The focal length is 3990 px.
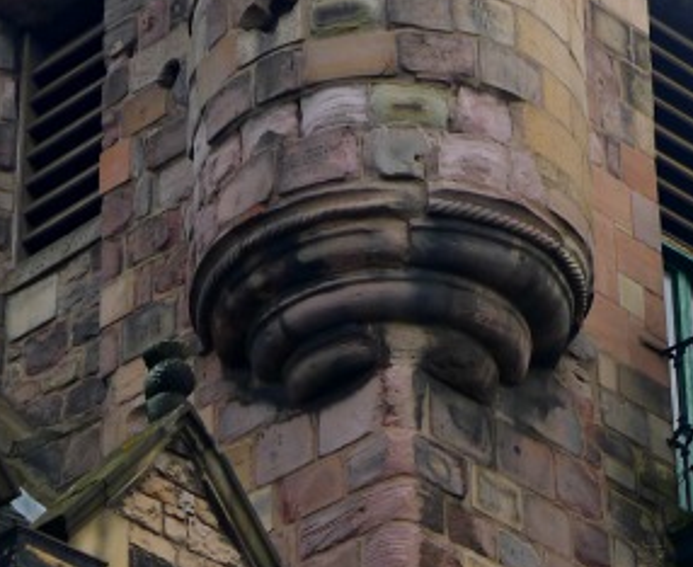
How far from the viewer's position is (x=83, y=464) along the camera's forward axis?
20.1 m

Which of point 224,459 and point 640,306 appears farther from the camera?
point 640,306

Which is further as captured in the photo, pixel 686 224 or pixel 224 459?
pixel 686 224

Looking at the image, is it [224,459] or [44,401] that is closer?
[224,459]

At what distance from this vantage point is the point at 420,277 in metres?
18.5

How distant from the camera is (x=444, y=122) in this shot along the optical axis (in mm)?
18936

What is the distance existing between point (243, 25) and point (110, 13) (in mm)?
2414

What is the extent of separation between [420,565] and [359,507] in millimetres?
478

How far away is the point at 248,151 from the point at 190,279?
707 millimetres

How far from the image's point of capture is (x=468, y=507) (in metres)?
18.3

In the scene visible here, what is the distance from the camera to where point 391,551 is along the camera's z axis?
58.7 feet

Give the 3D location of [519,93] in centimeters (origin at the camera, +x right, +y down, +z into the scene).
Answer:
(84, -92, 1928)

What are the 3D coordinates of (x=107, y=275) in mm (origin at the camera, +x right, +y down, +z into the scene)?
(-1241, -44, 20772)

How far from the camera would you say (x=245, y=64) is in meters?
19.5

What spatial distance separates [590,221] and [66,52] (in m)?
4.02

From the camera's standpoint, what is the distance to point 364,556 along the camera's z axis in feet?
59.0

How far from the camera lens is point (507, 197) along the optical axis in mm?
18763

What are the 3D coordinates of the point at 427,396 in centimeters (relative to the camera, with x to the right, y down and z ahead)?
(38, 52, 1849)

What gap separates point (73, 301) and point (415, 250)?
3045mm

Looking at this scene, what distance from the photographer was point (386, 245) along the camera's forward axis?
18.5 metres

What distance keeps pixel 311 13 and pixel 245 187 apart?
990mm
